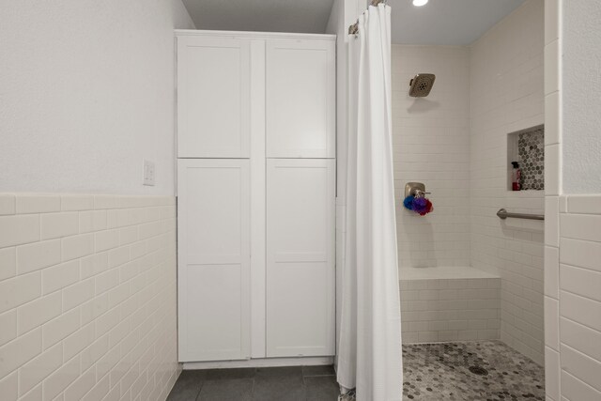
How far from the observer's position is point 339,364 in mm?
1630

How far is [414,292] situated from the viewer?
87.5 inches

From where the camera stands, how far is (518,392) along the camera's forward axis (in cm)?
164

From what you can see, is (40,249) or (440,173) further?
(440,173)

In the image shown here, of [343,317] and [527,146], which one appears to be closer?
[343,317]

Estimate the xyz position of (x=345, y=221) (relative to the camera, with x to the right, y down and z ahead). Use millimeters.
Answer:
(270, 125, 1714)

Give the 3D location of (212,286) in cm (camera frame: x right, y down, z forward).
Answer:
(-57, 56, 184)

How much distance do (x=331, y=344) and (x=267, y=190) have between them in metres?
1.11

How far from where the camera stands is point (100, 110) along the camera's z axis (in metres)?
1.07

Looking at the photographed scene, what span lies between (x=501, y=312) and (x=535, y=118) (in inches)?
57.8

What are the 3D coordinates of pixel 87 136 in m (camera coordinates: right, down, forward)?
(-0.75, -0.23, 1.00)

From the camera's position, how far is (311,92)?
6.19 ft

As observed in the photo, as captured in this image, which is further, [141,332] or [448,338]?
[448,338]

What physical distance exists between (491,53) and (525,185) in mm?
1145

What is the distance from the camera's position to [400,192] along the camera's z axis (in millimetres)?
2617

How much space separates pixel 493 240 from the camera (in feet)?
7.68

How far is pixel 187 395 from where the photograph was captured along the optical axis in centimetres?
165

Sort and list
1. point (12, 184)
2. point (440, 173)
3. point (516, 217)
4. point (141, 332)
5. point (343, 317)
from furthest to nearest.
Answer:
point (440, 173) → point (516, 217) → point (343, 317) → point (141, 332) → point (12, 184)

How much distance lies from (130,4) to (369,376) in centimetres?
210

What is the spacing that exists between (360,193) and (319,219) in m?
0.47

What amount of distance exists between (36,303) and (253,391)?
132cm

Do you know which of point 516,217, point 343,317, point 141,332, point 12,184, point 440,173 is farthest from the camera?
point 440,173

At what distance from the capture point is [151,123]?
1500 mm
